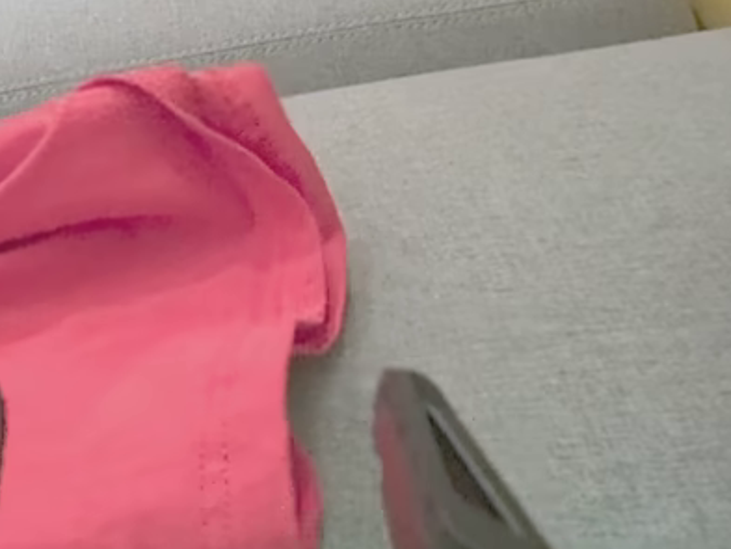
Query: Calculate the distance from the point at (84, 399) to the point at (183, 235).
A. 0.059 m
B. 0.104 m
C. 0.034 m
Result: A. 0.059 m
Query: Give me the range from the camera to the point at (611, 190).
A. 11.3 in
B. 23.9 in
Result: A. 11.3 in
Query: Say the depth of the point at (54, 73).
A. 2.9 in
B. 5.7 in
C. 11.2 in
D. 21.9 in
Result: D. 21.9 in
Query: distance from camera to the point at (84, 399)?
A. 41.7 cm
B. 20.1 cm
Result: B. 20.1 cm
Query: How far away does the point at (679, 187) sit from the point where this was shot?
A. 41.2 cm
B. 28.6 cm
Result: B. 28.6 cm
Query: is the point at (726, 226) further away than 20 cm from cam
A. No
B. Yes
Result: B. Yes
